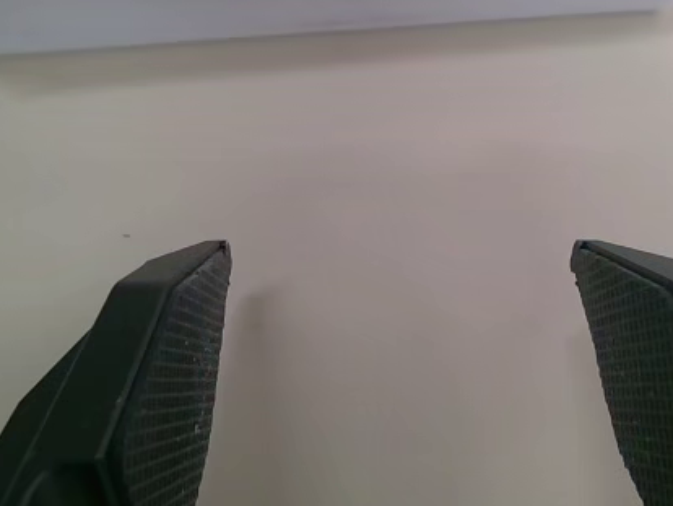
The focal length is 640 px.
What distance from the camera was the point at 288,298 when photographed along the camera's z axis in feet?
0.380

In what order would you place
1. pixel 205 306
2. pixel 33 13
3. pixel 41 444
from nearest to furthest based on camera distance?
pixel 41 444
pixel 205 306
pixel 33 13

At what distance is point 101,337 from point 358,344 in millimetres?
56

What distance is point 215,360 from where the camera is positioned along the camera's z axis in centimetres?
9.3

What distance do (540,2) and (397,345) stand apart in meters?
0.098

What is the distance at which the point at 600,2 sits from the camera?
0.163m

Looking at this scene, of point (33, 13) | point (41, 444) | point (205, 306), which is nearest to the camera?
point (41, 444)

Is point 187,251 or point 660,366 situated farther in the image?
point 187,251

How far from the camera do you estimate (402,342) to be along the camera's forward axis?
116 mm

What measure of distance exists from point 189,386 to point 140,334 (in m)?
0.012

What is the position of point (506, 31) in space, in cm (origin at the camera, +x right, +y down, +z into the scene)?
(4.2, -5.5, 15.5)

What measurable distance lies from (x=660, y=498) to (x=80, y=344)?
6.8cm

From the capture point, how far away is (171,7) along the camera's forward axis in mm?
129

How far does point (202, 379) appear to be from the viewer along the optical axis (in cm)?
8.4

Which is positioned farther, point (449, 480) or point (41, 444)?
point (449, 480)

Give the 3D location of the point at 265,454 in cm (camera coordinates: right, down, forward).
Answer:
(-1.1, 3.1, 10.2)

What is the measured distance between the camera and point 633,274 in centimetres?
8.0

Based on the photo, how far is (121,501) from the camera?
0.195 feet

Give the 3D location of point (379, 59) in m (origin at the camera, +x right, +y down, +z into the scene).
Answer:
(0.010, -0.043, 0.142)

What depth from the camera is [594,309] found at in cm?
9.4

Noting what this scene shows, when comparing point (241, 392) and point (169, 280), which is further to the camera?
point (241, 392)

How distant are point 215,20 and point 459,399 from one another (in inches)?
3.55
